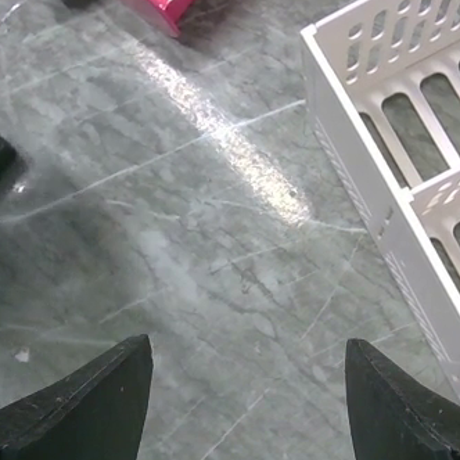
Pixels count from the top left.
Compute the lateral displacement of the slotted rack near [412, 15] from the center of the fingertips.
Maybe 7 centimeters to the right.
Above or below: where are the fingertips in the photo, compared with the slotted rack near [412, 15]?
In the photo, the fingertips are below the slotted rack near [412, 15].
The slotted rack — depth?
It's 25 centimeters away.
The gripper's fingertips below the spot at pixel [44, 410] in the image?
No.
